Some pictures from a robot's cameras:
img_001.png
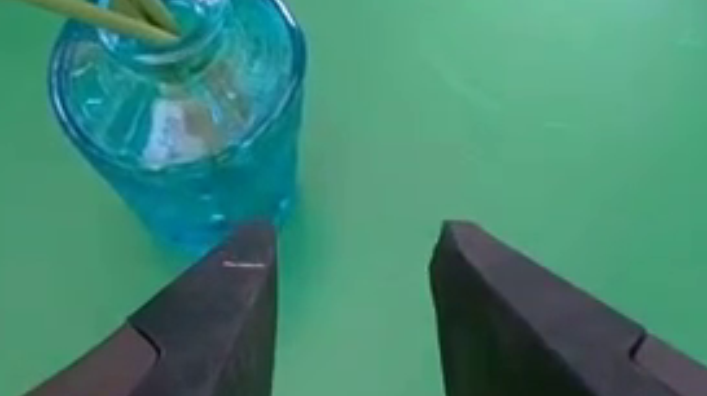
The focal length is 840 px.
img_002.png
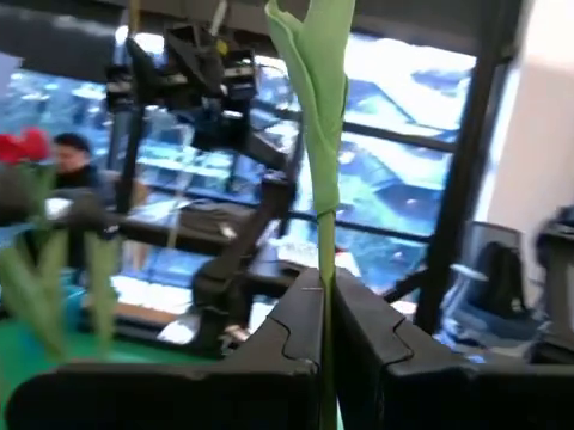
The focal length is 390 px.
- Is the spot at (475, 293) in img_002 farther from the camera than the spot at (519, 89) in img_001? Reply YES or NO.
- YES
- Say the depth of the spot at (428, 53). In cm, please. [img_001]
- roughly 32.0 cm
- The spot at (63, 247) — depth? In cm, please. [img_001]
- roughly 28.5 cm
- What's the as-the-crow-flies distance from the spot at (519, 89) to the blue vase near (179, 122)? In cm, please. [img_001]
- roughly 14.6 cm
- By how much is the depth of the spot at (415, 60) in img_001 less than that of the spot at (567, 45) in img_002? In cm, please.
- 242.5 cm
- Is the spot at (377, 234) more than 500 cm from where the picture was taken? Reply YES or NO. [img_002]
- NO
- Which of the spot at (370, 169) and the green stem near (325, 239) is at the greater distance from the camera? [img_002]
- the spot at (370, 169)
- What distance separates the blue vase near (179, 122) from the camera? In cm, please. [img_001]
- roughly 21.4 cm
